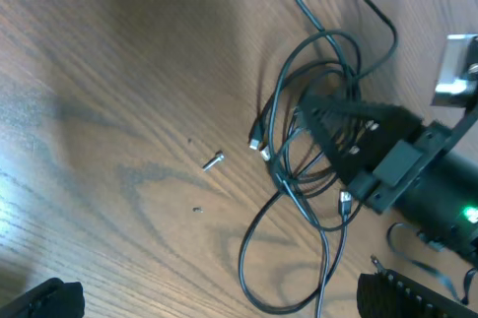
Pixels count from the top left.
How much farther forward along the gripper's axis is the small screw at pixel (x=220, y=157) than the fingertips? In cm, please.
20.8 centimeters
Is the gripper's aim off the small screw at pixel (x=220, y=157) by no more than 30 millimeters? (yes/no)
no
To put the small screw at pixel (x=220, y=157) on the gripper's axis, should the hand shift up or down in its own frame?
down
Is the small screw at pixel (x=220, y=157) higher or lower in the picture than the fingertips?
higher
